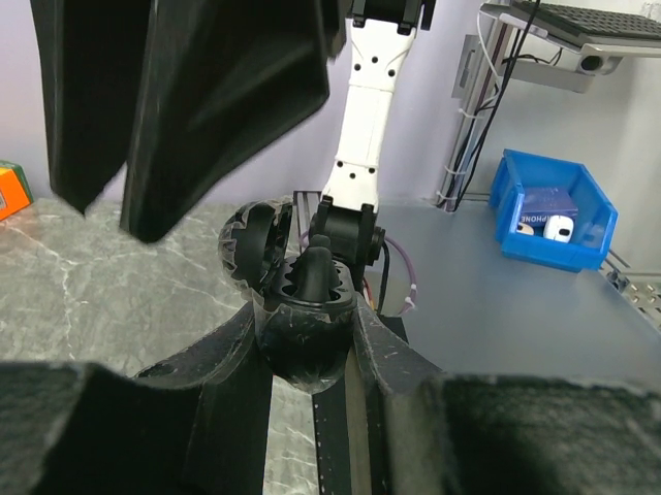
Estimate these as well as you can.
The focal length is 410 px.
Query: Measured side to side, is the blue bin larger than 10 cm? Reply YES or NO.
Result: YES
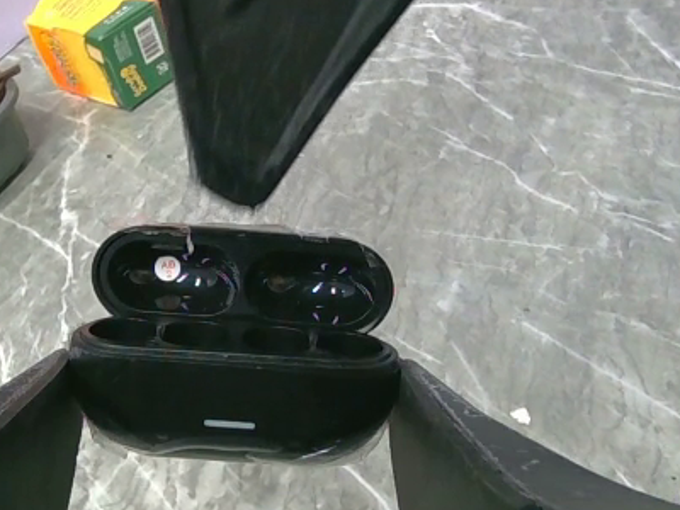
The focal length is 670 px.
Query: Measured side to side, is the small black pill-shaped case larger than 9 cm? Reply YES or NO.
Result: NO
